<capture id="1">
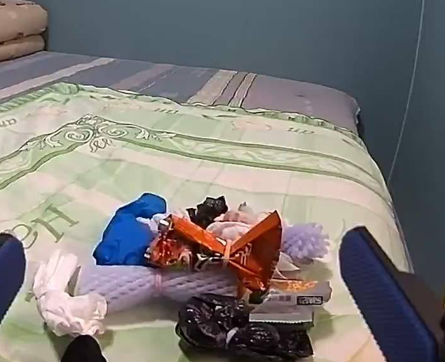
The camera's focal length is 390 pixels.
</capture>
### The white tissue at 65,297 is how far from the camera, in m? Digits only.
0.34

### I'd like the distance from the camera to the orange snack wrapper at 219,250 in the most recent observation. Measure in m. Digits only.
0.36

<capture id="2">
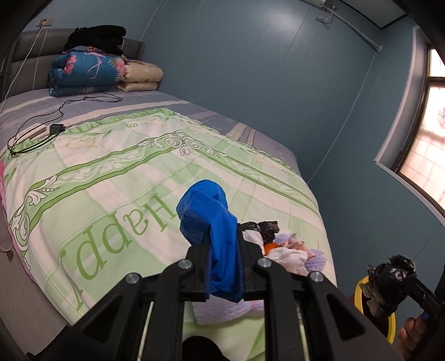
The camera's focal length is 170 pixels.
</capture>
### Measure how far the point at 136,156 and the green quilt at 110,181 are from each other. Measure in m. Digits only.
0.14

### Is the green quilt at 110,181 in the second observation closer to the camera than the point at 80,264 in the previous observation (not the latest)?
Yes

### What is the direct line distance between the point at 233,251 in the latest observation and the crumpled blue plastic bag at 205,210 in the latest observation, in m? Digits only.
0.03

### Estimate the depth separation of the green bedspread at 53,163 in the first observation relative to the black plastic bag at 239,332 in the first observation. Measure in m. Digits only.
0.34

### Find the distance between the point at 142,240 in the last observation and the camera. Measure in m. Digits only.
0.25

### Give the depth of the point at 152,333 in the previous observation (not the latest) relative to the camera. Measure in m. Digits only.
0.35

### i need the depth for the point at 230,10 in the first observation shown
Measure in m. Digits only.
1.82

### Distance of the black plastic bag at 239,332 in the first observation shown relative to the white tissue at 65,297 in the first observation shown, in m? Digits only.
0.16

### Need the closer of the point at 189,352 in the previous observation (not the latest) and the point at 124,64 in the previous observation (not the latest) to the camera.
point at 189,352 in the previous observation (not the latest)

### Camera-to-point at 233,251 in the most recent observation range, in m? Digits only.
0.10

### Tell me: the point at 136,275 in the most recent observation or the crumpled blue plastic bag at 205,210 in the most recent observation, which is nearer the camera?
point at 136,275 in the most recent observation

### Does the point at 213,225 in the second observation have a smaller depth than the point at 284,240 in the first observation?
Yes

